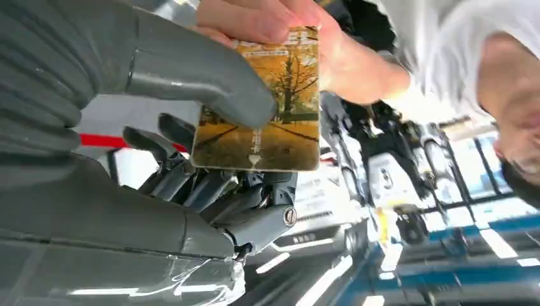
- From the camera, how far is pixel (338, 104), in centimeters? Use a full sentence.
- The distance between the lens and pixel (338, 104) is 236.7 cm.
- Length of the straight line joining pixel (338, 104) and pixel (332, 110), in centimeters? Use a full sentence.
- The vector from pixel (338, 104) to pixel (332, 110) has a length of 7.1 cm.
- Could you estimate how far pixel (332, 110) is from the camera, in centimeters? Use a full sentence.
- From the viewpoint of this photo, pixel (332, 110) is 238.9 cm away.
